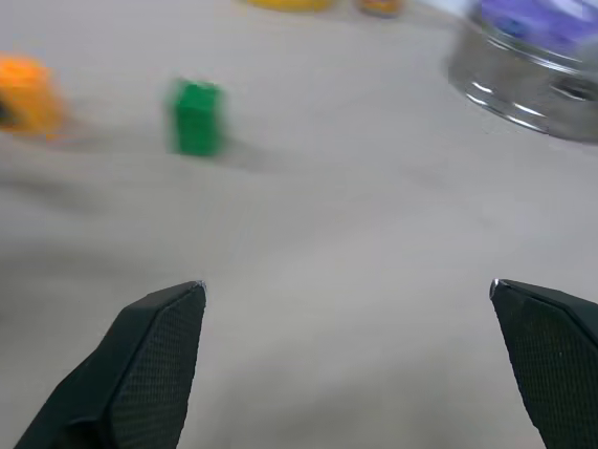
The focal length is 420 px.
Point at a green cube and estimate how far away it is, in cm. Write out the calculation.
Location: (198, 119)
Opposite edges: (196, 81), (196, 155)
Apparent span = 155 − 81 = 74 px
Actual span ≈ 4.7 cm
Depth = focal length × actual span ÷ apparent span = 420 × 4.7 ÷ 74 = 26.7 cm
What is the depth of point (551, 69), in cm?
37.2
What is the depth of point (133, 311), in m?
0.075
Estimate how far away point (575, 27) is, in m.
0.418
